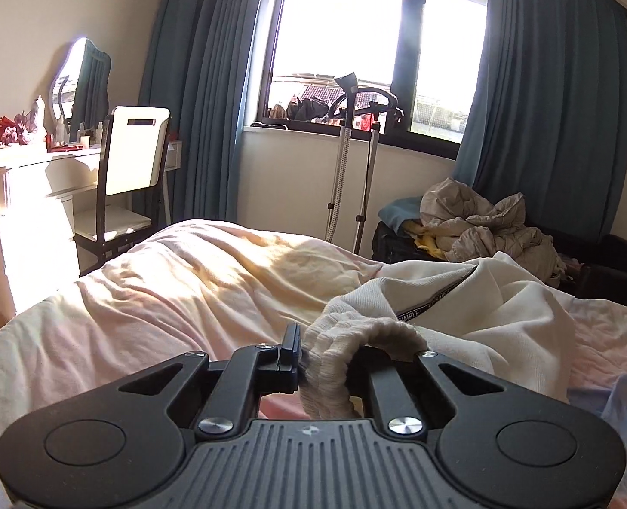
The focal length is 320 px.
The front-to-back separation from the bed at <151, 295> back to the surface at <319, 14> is 120.6 centimetres.
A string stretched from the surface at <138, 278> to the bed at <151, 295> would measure 4.7 centimetres.
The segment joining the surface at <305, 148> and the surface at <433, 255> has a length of 89.4 centimetres.
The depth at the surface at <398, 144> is 165.7 centimetres.
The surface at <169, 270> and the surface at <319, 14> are 186.9 centimetres apart.
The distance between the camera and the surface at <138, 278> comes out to 36.9 centimetres.
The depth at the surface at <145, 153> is 112.8 centimetres.
